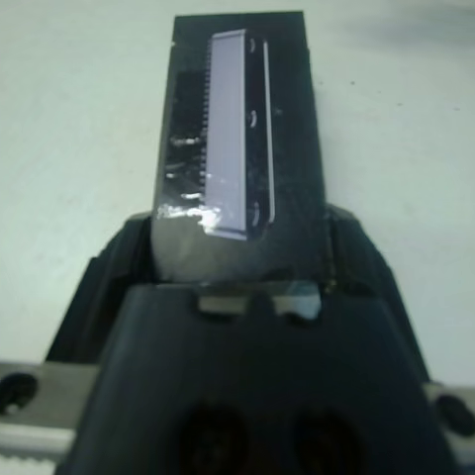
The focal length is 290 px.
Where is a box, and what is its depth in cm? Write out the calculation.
Position in the image: (239, 212)
Edge pixels: (161, 148), (319, 146)
Apparent span = √((319 − 161)² + (148 − 146)²) = 158 px
Physical span ≈ 5.4 cm
Depth = focal length × physical span ÷ apparent span = 290 × 5.4 ÷ 158 = 9.9 cm
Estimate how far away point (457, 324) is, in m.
0.12
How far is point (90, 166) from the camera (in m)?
0.14
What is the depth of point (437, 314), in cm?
11.8
